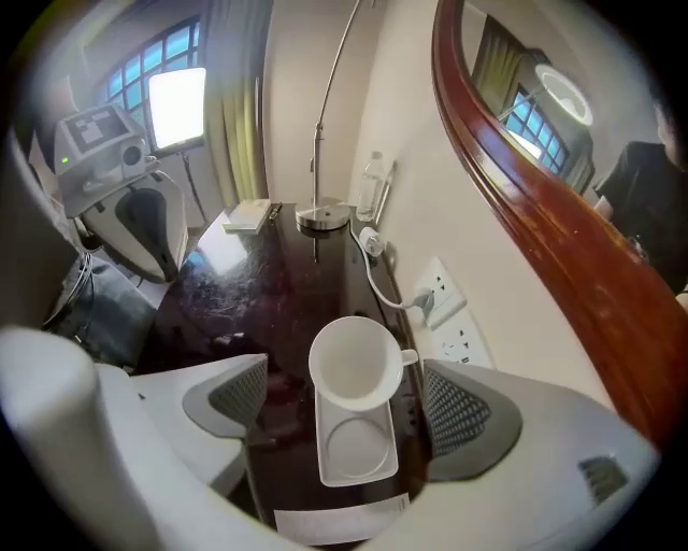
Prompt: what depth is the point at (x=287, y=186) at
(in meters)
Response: Approximately 0.99 meters.

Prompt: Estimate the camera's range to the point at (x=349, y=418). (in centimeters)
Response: Approximately 17 centimeters.

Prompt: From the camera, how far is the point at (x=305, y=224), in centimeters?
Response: Approximately 47 centimeters.

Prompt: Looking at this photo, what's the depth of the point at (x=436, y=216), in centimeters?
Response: Approximately 24 centimeters.

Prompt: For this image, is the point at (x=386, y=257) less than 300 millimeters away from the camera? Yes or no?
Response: No.

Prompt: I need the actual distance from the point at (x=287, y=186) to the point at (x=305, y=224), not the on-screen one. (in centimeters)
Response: Approximately 75 centimeters.

